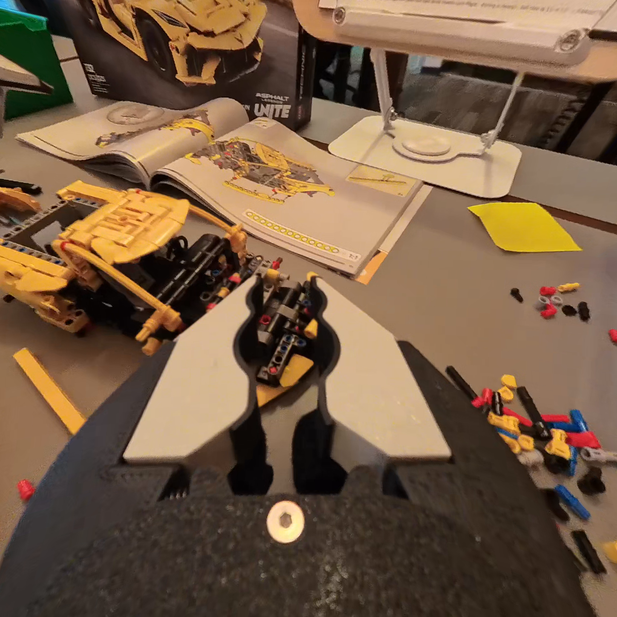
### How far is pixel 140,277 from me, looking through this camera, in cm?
The depth is 21.3 cm.

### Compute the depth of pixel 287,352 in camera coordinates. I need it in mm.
183 mm or so.

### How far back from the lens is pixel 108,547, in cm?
It's about 4.4 cm away.

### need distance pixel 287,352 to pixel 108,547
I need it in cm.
Estimated: 14.0 cm.

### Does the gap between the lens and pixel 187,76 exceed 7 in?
yes

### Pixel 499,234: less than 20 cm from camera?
no

